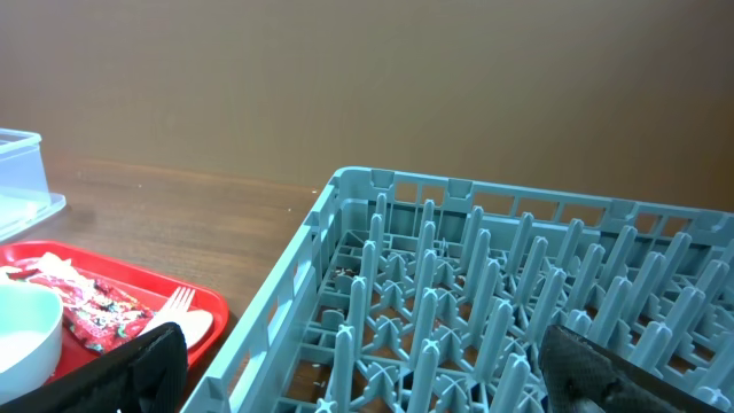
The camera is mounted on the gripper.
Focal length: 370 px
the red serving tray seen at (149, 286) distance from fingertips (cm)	35.9
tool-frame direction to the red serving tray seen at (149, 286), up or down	down
